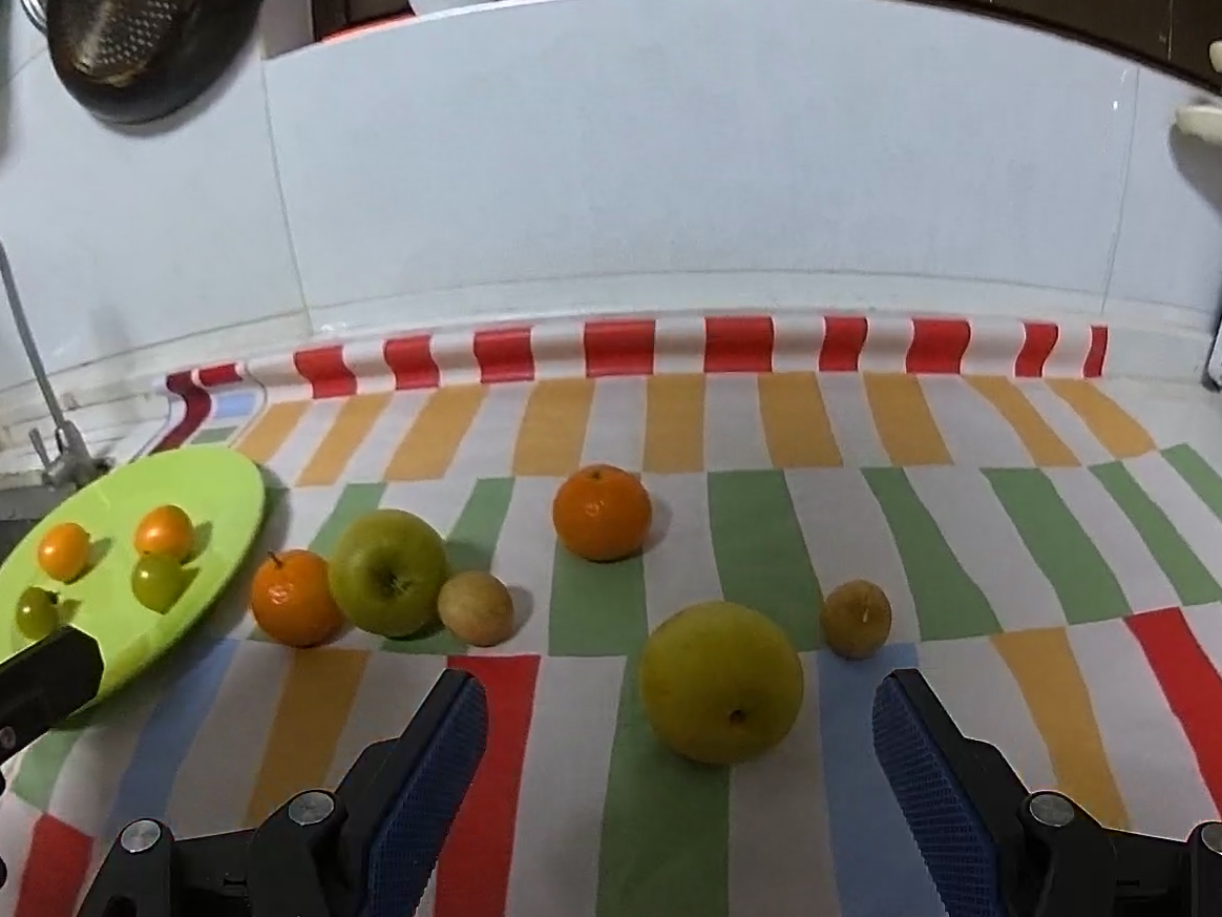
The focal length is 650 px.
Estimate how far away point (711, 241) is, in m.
0.380
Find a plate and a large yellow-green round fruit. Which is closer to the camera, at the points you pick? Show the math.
Plate: at (212, 485), depth ≈ 30.4 cm
Large yellow-green round fruit: at (720, 675), depth ≈ 17.3 cm
Comparison: 17.3 < 30.4
Closer to the camera: large yellow-green round fruit
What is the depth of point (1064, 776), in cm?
17.6
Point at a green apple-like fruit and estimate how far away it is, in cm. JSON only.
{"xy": [387, 566], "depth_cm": 21.8}
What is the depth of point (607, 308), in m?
0.401
